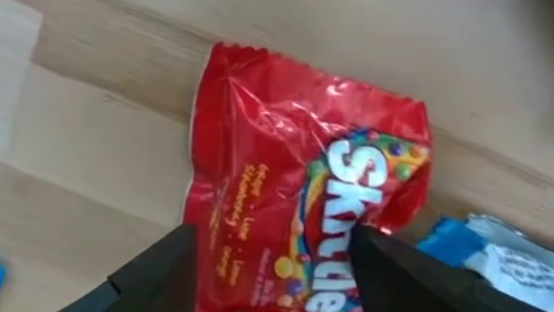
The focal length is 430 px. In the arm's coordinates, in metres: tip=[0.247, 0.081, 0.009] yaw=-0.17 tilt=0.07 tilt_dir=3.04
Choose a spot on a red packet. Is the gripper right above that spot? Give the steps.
Red packet: pixel (311, 141)
Spot straight below the gripper: (288, 249)
Error right in the image ≈ 0.005 m
Error up in the image ≈ 0.026 m
Image right, in the arm's axes = (cos(yaw), sin(yaw)) = (cos(-0.17), sin(-0.17)) = (0.986, -0.169)
Image up, in the arm's axes = (-sin(yaw), cos(yaw)) = (0.169, 0.986)
Move = error right × image right + error up × image up = 0.005 × (0.986, -0.169) + 0.026 × (0.169, 0.986) = (0.009, 0.025) m
Target = tip + move = (0.247, 0.081) + (0.009, 0.025) = (0.256, 0.106) m
Length of the move = √(0.009² + 0.025²) = 0.027 m
Lined up (within 0.02 m)? 0.027 ≥ 0.02, so no
